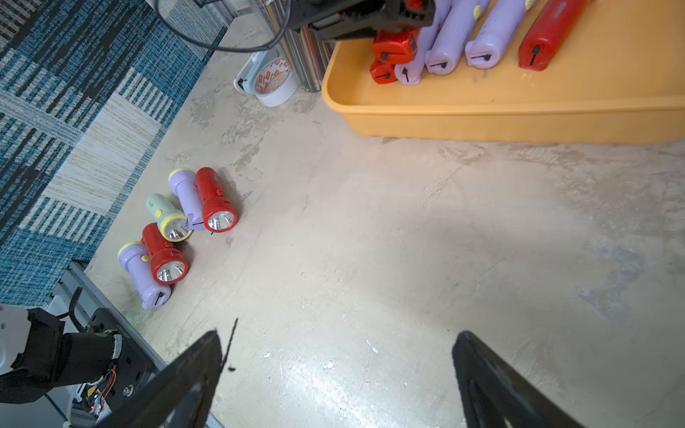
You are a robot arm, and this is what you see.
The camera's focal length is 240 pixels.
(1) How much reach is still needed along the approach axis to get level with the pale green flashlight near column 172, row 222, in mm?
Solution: For the fingertips to be even with the pale green flashlight near column 172, row 222, the arm must advance 283 mm.
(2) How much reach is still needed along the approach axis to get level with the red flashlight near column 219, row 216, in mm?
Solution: For the fingertips to be even with the red flashlight near column 219, row 216, the arm must advance 262 mm.
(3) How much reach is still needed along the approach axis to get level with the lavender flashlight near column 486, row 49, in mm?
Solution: For the fingertips to be even with the lavender flashlight near column 486, row 49, the arm must advance 262 mm.
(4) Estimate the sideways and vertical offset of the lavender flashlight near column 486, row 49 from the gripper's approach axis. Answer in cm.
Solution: To center the lavender flashlight near column 486, row 49 on the tool axis, the gripper moves 16.7 cm to the right and 12.0 cm up.
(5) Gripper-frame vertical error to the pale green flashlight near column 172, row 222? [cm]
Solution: The gripper's vertical error to the pale green flashlight near column 172, row 222, expressed in its own frame, is 10.3 cm down.
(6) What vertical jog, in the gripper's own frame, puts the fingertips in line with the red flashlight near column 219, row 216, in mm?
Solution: The up/down offset of the red flashlight near column 219, row 216 from the tool axis, in the gripper frame, is 81 mm down.
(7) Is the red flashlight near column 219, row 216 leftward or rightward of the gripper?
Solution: For alignment with the red flashlight near column 219, row 216, the direction of travel is left.
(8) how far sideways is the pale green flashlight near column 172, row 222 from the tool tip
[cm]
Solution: Taken left-right from the claw, the pale green flashlight near column 172, row 222 is located 27.6 cm to the left.
